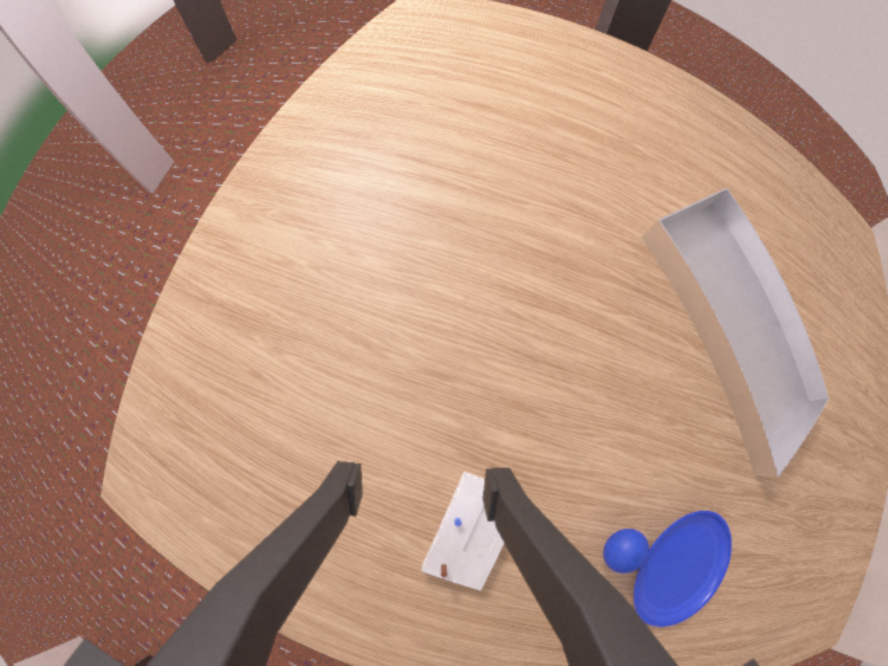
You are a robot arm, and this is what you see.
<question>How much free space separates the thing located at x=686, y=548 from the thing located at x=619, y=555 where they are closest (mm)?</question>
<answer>11mm</answer>
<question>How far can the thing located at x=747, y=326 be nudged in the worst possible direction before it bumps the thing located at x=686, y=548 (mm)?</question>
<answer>74mm</answer>
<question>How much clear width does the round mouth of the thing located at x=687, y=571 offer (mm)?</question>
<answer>129mm</answer>
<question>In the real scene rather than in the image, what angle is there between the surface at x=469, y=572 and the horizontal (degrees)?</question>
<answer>0 deg</answer>
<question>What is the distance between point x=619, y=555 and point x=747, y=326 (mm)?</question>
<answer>307mm</answer>
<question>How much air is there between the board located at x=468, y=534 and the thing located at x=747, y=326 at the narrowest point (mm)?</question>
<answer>251mm</answer>
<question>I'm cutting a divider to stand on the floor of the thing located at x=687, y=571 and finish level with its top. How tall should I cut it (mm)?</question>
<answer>11mm</answer>
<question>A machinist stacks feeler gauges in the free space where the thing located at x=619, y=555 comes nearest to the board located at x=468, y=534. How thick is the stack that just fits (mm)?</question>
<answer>91mm</answer>
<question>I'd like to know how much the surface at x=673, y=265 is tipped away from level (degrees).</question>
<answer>90 deg</answer>
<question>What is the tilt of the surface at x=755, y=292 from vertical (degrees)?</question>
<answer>89 deg</answer>
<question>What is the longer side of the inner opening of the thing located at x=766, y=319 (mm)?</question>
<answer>313mm</answer>
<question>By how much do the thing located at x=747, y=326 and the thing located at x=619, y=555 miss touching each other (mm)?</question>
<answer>174mm</answer>
